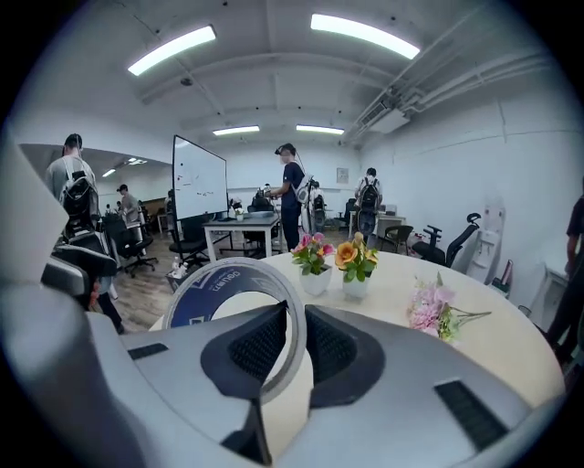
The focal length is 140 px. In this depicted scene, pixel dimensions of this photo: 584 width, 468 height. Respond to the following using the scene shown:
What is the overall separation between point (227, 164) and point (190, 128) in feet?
5.80

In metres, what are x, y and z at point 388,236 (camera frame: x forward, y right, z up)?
(2.466, 1.865, 0.048)

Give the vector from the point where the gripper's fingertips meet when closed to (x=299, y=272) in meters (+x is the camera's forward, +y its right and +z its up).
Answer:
(0.246, 0.019, -0.036)

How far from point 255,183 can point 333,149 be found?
10.109 ft

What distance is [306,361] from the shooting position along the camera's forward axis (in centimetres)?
17.9

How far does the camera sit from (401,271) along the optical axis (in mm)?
442

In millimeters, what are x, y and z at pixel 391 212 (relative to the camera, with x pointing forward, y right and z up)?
(3016, 2389, 650)

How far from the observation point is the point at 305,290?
1.171ft

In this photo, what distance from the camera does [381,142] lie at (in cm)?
325.0

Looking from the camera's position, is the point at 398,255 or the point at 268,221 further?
the point at 268,221

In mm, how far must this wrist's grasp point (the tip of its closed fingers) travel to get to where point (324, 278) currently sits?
242

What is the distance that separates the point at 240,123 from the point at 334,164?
3434mm

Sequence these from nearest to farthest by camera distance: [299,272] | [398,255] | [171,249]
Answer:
[299,272] → [398,255] → [171,249]

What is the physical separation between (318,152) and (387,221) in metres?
3.32

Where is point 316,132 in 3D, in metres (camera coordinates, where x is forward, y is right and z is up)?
(3.835, 0.691, 3.468)

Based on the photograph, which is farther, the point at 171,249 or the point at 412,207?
the point at 412,207

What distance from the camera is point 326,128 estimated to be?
2988 mm

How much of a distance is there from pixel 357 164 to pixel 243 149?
424.4 centimetres

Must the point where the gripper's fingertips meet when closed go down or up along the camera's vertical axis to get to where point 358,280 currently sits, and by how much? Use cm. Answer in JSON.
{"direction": "down", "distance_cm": 3.7}

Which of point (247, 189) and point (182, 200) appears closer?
point (182, 200)

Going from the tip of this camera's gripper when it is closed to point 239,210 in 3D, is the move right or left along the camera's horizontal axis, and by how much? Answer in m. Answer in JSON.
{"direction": "left", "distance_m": 0.657}

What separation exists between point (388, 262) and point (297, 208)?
146.2cm

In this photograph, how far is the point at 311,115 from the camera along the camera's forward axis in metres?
3.11

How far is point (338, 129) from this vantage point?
2.99 meters

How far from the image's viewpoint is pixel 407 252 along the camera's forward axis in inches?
92.79

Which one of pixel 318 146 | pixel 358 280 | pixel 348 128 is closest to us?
pixel 358 280

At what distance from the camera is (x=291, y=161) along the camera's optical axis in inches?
68.54
